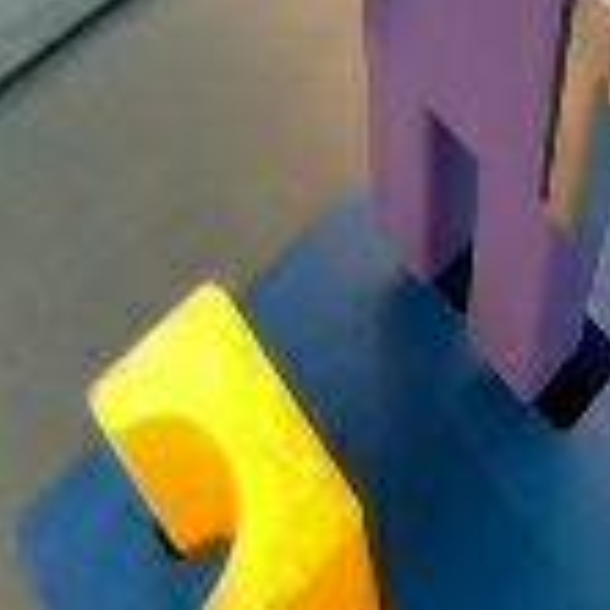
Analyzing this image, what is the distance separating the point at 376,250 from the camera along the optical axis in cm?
22.5

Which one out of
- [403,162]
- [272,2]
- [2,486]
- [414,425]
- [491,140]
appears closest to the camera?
[491,140]

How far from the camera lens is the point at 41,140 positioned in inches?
12.68

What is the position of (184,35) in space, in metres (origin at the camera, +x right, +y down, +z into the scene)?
(-0.045, -0.078, 0.332)

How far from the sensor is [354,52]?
0.317m

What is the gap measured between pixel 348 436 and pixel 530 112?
0.092 meters

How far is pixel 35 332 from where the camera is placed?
0.292 m

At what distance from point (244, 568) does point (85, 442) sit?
13.9 centimetres

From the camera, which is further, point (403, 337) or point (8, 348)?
point (8, 348)

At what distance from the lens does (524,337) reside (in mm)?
169

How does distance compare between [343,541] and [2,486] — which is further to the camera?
[2,486]

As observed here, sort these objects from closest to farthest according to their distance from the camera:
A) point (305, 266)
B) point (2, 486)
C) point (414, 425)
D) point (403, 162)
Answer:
point (403, 162), point (414, 425), point (305, 266), point (2, 486)

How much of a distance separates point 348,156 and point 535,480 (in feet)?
0.428

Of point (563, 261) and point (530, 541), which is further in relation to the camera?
point (530, 541)

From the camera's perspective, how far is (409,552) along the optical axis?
7.65 inches

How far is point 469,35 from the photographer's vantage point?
0.136 meters

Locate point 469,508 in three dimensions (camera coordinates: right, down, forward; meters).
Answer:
(0.038, 0.035, 0.196)

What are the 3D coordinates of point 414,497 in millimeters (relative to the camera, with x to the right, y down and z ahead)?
(26, 33, 199)

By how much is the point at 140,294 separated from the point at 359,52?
10.3cm

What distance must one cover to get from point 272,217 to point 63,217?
2.87 inches

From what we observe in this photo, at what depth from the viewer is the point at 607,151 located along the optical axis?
0.396 ft

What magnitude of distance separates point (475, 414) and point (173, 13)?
193 millimetres

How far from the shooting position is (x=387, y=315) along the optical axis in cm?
21.8
